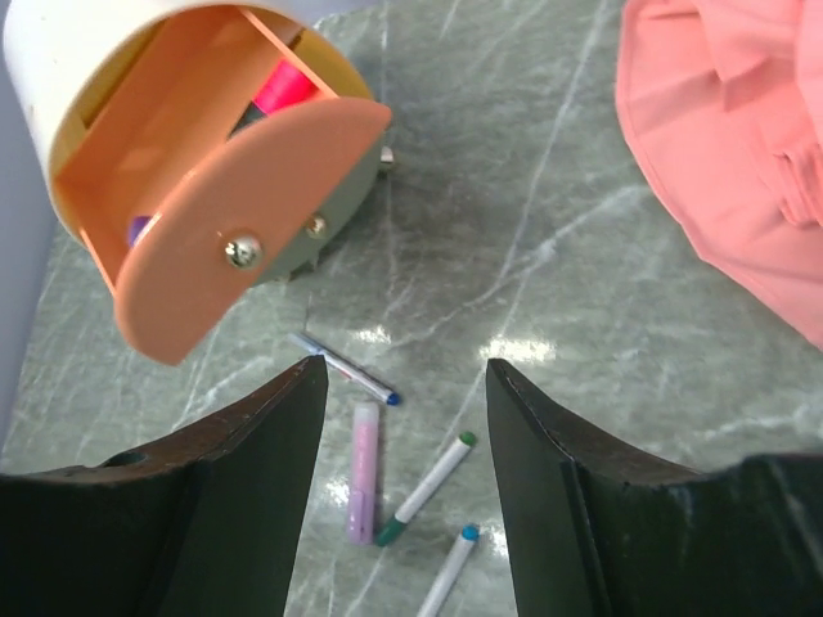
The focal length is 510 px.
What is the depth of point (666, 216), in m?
0.37
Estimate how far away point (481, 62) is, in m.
0.47
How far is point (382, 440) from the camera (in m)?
0.44
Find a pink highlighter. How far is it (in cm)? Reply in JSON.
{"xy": [367, 411], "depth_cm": 44.3}
